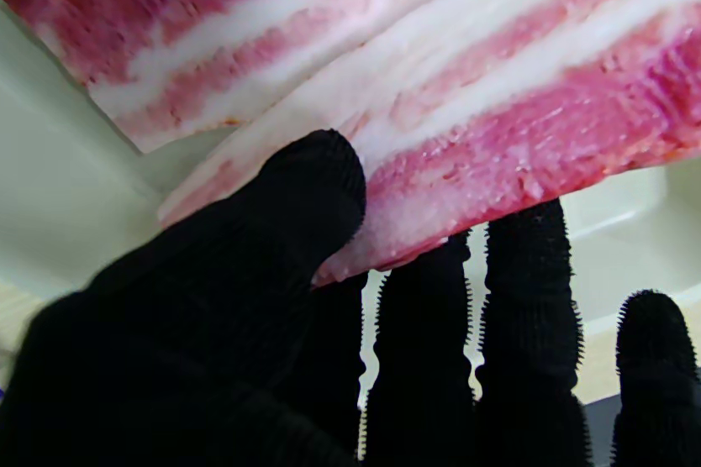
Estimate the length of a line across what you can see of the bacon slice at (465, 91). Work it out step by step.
Physical size ≈ 5.6 cm
Edge pixels: (432, 1), (509, 211)
Apparent size = √((509 − 432)² + (211 − 1)²) = 224 px
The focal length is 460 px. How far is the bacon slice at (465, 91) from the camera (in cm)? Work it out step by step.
Depth = focal length × physical size ÷ apparent size = 460 × 5.6 ÷ 224 = 11.5 cm
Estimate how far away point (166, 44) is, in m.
0.13
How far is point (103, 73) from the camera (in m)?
0.14
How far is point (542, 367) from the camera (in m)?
0.11
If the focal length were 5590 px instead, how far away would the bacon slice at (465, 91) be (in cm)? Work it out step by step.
Depth = focal length × physical size ÷ apparent size = 5590 × 5.6 ÷ 224 = 139.7 cm
